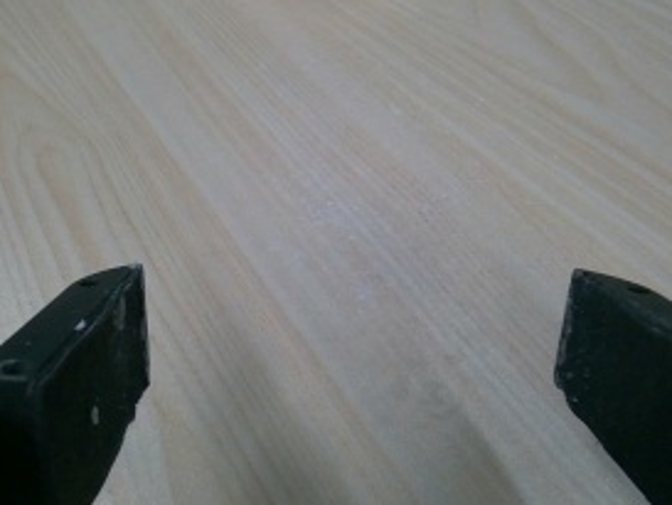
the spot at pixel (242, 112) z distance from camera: 182 mm
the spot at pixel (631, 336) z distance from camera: 80 mm
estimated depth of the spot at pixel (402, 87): 189 mm
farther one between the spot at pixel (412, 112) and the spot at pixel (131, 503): the spot at pixel (412, 112)
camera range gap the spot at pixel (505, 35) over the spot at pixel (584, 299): 115 mm
